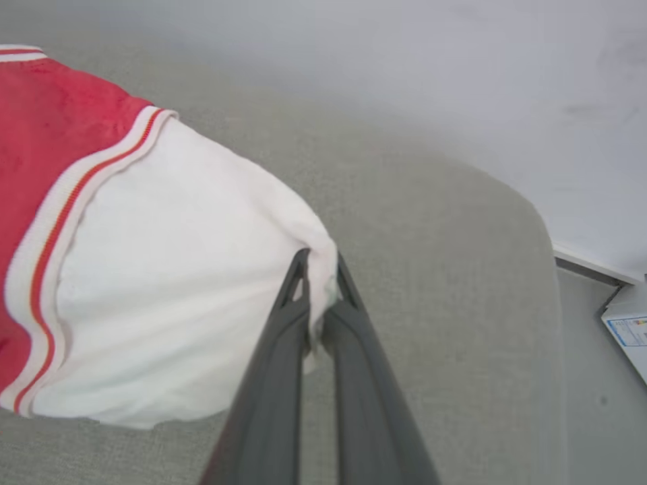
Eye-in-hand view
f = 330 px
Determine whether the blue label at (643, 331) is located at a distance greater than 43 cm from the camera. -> Yep.
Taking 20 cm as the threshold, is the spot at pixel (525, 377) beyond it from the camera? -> Yep.
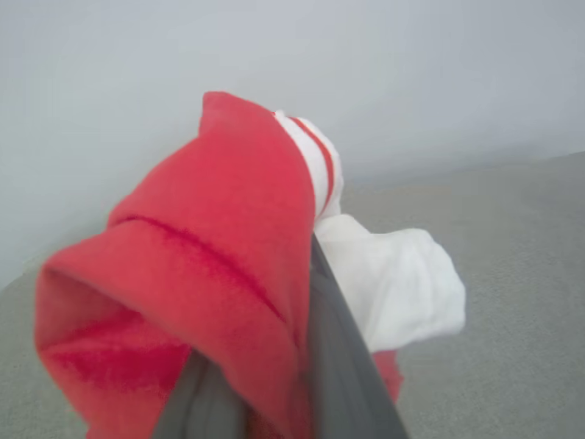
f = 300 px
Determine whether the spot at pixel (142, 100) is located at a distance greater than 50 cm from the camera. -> Nope.
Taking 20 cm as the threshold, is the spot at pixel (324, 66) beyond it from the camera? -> Yep.
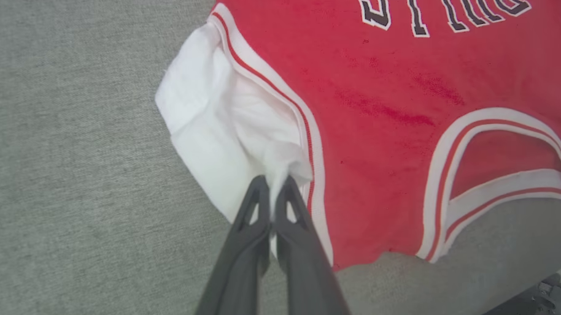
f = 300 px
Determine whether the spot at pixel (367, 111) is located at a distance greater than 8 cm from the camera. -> Yep.
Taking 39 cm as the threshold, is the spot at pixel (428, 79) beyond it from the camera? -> Nope.
